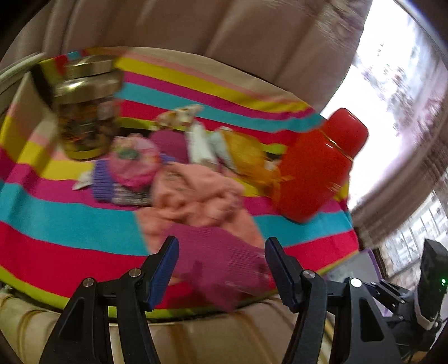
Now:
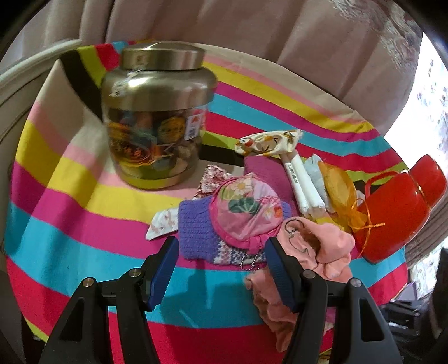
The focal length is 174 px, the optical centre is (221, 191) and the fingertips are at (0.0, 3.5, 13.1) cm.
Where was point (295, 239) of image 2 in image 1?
[175, 182]
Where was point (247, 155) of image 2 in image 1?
[157, 130]
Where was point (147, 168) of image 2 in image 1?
[80, 144]
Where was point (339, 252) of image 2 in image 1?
[209, 188]
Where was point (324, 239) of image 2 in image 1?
[190, 175]
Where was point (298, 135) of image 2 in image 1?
[197, 108]
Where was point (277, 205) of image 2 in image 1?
[157, 155]
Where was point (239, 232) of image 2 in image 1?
[124, 173]
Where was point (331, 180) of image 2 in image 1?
[234, 144]
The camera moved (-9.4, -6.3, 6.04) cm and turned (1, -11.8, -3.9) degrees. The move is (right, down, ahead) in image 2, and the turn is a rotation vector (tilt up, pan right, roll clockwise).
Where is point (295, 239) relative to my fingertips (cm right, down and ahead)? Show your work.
Match in image 1: (175, 182)
Lens distortion: too large to triangulate
Depth by eye: about 15.9 cm
Right of the camera: about 7.4 cm
Down from the camera: about 4.8 cm
From the fingertips = (right, down, depth) - fingertips = (7.4, 4.8, 15.9) - (0.0, 3.5, 13.1) = (7.4, 1.3, 2.8) cm
If I closed now, would that point be between the fingertips? no
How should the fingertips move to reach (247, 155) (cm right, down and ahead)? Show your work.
Match in image 1: (157, 130)
Lens distortion: too large to triangulate
Depth by eye: about 29.2 cm
Right of the camera: about 4.5 cm
Down from the camera: about -6.3 cm
From the fingertips = (right, down, depth) - fingertips = (4.5, -6.3, 29.2) - (0.0, 3.5, 13.1) = (4.5, -9.8, 16.1) cm
If I closed now, would that point be between the fingertips? no
